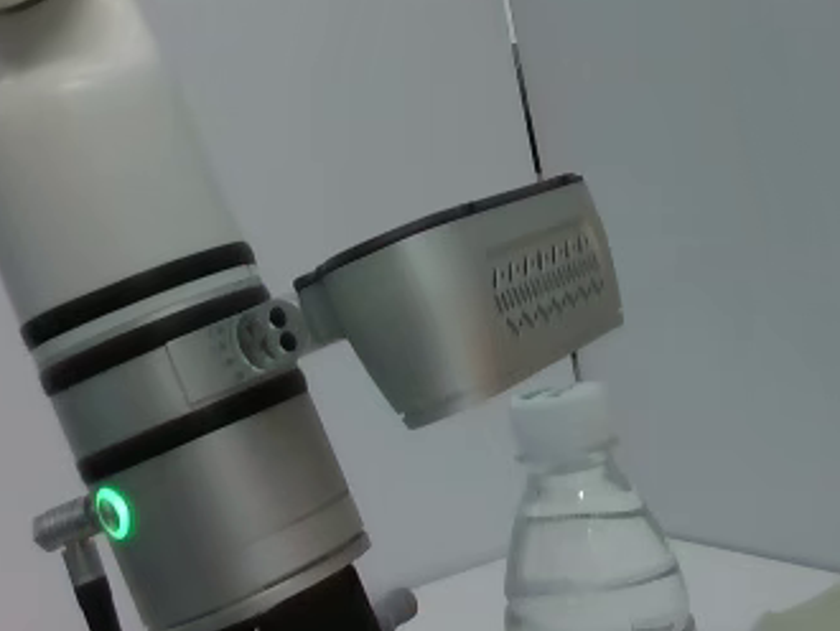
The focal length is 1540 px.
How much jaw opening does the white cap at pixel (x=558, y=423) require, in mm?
30 mm
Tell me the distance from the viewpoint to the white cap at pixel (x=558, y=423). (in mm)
478 mm
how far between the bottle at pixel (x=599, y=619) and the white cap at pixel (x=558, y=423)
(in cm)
6.1 cm
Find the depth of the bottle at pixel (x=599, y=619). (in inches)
18.6 in
